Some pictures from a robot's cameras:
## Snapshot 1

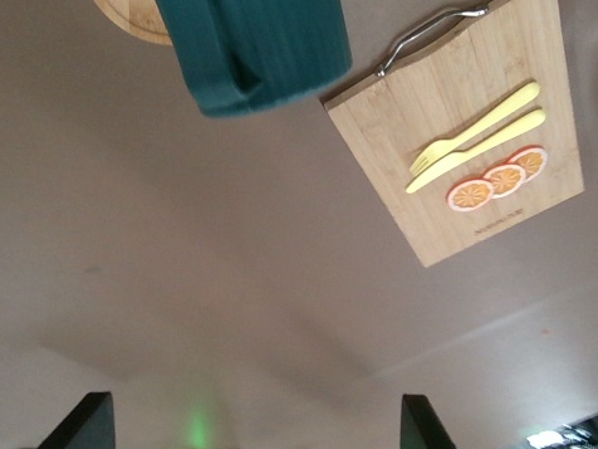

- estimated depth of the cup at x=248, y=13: 181 mm
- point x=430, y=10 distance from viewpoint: 470 mm
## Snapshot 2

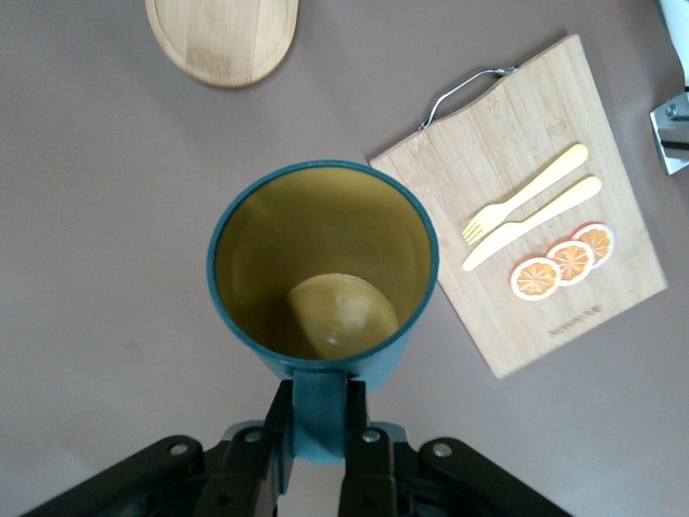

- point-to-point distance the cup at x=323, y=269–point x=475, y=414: 462 mm
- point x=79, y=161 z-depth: 427 mm
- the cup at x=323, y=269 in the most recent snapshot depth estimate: 217 mm
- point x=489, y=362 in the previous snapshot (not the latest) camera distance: 1032 mm
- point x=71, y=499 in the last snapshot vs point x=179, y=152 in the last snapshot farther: point x=179, y=152 in the last snapshot
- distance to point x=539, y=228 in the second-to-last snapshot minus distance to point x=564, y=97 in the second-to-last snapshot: 186 mm
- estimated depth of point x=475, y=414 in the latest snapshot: 583 mm
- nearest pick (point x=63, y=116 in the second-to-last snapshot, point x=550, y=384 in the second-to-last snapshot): point x=63, y=116 in the second-to-last snapshot
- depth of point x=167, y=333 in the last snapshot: 503 mm
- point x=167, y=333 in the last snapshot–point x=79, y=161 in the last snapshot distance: 213 mm
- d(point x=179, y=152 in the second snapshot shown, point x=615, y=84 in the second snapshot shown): 467 mm
